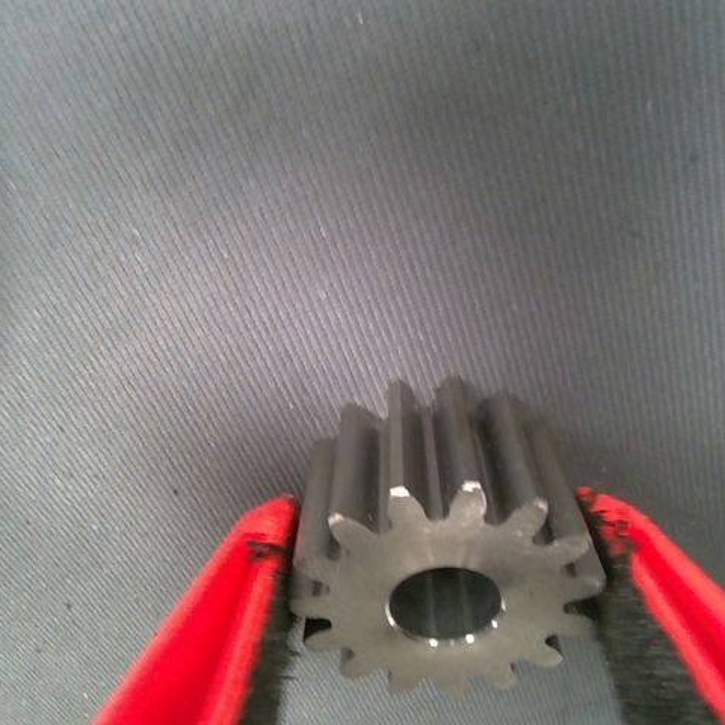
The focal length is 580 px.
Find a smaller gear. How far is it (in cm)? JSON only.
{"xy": [446, 555], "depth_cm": 7.2}
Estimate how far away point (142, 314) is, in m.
0.085
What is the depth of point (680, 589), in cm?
6.8
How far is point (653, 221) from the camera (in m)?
0.080
